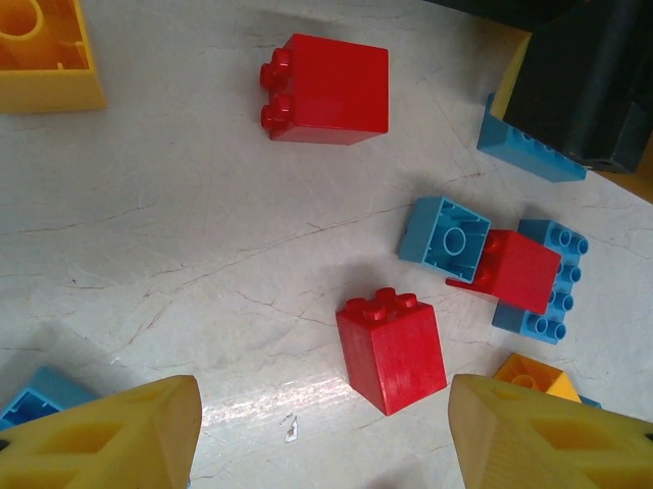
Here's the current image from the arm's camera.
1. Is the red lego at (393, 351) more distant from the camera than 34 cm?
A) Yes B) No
B
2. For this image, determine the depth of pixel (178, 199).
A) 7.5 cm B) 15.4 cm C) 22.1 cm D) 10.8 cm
B
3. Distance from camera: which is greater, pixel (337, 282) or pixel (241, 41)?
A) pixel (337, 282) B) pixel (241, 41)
A
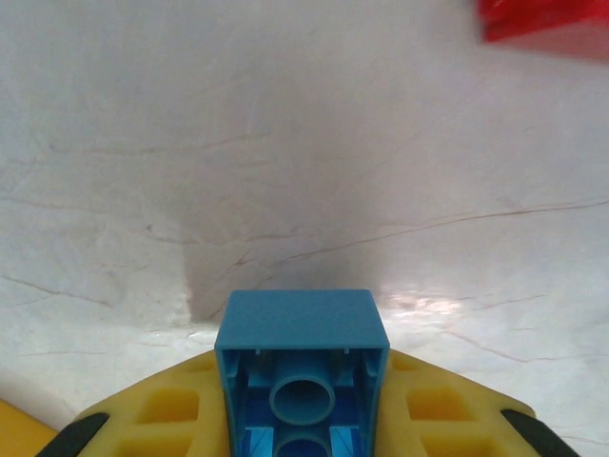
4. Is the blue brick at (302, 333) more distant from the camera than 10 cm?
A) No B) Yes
A
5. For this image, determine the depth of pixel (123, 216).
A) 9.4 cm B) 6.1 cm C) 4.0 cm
A
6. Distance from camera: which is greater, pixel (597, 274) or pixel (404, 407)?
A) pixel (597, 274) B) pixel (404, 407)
A
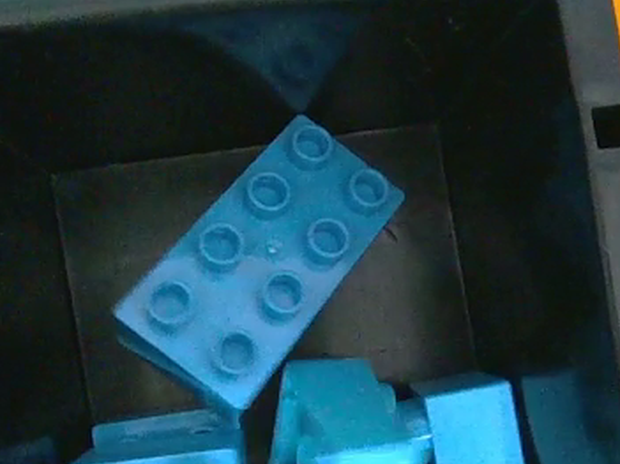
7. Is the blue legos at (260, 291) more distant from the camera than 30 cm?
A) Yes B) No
B
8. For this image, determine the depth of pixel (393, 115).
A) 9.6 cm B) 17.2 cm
B
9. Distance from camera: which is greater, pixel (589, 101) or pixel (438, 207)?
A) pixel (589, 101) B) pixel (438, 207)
B
